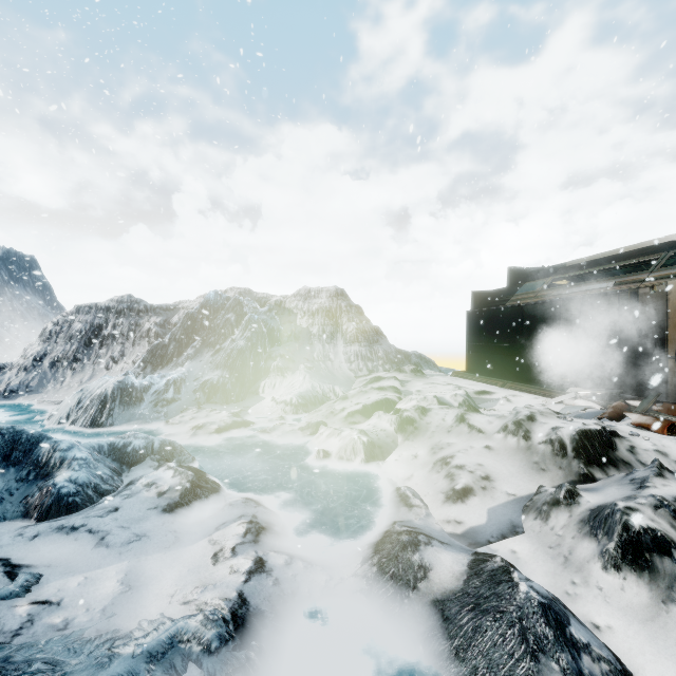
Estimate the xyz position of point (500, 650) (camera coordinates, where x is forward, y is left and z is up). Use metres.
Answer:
(2.64, -1.27, -2.44)

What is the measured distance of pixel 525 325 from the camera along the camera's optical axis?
11.5 m

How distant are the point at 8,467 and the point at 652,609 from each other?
346 inches

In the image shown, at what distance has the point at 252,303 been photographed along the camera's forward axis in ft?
64.2

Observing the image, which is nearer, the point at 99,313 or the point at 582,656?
the point at 582,656

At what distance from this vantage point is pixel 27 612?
326 cm

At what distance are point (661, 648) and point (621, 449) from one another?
10.9 ft

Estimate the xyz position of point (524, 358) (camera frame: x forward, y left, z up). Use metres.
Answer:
(11.61, -6.40, -0.71)

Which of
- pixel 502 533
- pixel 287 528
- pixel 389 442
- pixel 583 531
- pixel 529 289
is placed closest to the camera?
pixel 583 531

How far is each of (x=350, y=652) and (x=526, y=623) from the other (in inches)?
64.9

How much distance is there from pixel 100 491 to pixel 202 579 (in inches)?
122

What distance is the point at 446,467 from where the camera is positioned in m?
5.95

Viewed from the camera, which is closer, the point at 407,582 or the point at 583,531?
the point at 407,582

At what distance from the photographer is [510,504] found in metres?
4.89

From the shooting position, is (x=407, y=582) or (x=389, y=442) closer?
(x=407, y=582)

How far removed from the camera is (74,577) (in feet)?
12.6

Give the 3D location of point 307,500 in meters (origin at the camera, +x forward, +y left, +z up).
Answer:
(6.18, 0.55, -2.96)

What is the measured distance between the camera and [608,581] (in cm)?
339

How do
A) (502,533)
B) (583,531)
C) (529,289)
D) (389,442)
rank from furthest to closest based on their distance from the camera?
(529,289) → (389,442) → (502,533) → (583,531)

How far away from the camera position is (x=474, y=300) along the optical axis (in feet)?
49.9

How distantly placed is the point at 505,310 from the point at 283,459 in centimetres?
960

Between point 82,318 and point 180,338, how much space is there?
703cm

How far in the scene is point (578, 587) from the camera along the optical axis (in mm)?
3482
